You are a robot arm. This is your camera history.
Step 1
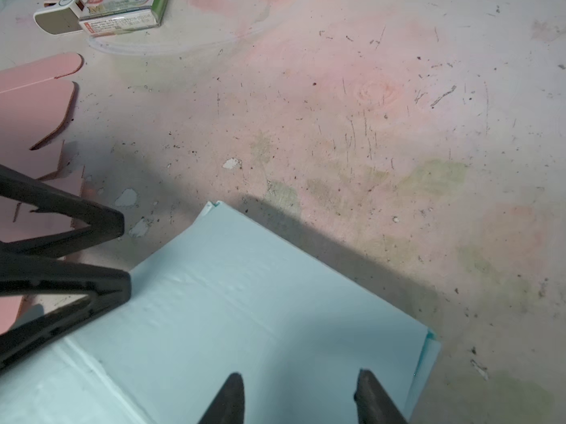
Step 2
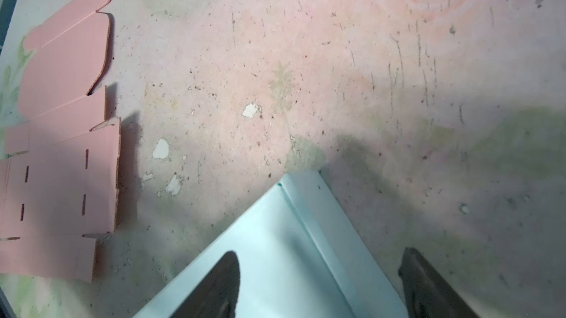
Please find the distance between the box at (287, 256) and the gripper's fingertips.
0.7 in.
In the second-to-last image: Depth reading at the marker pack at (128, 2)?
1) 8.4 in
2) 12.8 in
2) 12.8 in
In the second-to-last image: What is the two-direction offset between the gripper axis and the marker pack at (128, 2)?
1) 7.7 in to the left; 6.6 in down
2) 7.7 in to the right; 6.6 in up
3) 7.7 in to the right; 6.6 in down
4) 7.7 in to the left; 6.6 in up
4) 7.7 in to the left; 6.6 in up
